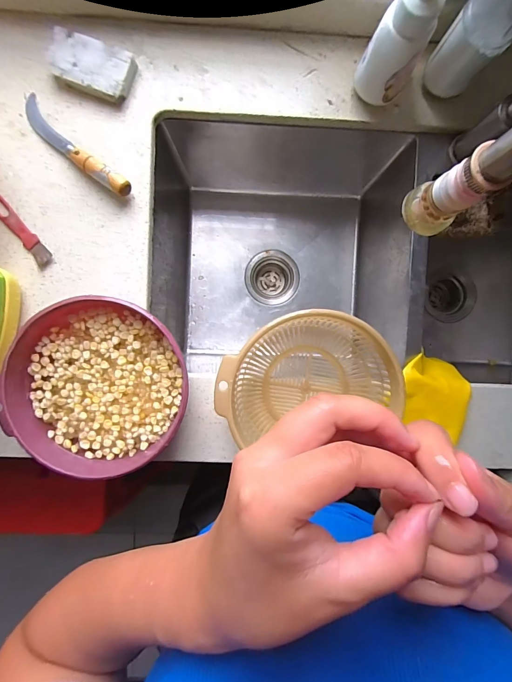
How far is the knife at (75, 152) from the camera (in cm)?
42.3
